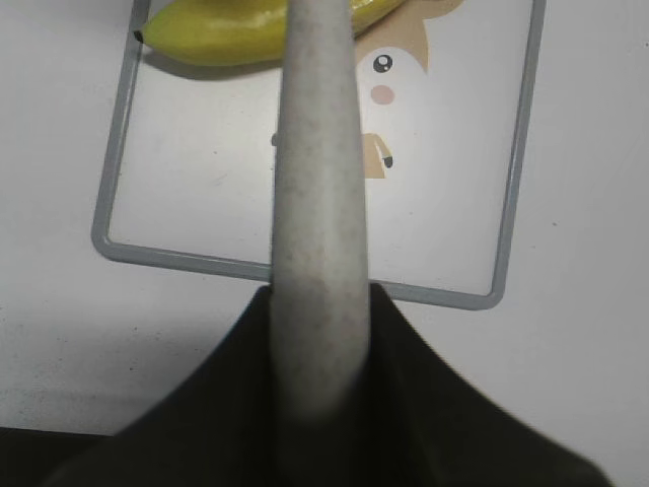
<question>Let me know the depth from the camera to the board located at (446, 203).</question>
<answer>That's 28.0 cm.</answer>
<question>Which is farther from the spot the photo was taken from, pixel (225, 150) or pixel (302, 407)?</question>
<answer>Pixel (225, 150), it's more distant.</answer>
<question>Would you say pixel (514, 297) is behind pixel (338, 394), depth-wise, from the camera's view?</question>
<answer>yes</answer>
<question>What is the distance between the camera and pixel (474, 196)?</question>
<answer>It's about 28.3 cm away.</answer>
